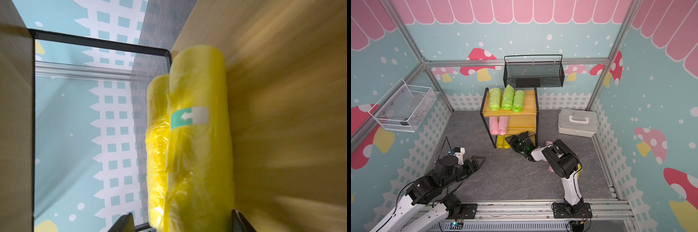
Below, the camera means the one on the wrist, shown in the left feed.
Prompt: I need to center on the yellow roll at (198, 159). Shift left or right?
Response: Right.

